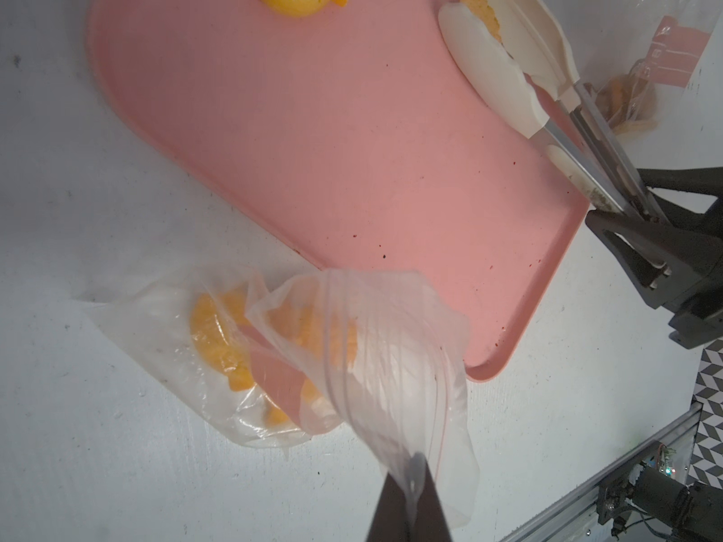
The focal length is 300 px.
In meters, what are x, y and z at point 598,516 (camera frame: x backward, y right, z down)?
(-0.418, 0.365, 0.354)

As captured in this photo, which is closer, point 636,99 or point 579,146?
point 579,146

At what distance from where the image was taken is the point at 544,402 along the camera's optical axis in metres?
0.319

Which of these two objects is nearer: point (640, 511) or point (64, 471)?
point (64, 471)

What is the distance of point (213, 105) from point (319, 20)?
0.073 m

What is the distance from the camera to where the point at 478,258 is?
0.243 meters

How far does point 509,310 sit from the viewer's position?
0.874 ft

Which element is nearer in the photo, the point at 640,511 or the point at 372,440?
the point at 372,440

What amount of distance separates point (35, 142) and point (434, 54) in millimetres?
209

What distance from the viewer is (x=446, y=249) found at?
0.748 ft

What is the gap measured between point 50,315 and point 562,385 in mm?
427

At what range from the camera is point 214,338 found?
0.506ft

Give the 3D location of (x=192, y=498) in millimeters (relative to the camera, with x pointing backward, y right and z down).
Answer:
(-180, -97, 124)

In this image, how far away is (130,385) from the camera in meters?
0.161

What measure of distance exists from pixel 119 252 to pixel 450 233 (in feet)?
0.643

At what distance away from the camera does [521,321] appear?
0.267 metres

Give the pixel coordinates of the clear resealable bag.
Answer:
[358,337]

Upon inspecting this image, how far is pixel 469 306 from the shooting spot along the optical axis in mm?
247
